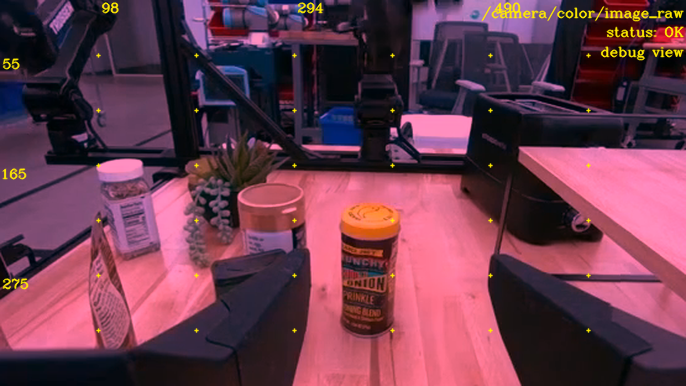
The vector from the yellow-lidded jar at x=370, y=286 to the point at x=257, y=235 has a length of 4.1 inches.
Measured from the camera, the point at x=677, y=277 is 6.8 inches away.
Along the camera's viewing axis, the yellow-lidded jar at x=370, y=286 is 12.9 inches out.
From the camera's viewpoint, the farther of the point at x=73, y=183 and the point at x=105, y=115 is the point at x=105, y=115.
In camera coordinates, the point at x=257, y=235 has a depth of 13.5 inches.
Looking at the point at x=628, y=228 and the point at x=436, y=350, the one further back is the point at x=436, y=350.
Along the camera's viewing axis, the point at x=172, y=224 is 21.9 inches out.
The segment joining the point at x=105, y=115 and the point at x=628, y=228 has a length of 201.3 inches.
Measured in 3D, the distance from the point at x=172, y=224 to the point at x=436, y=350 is 15.5 inches.
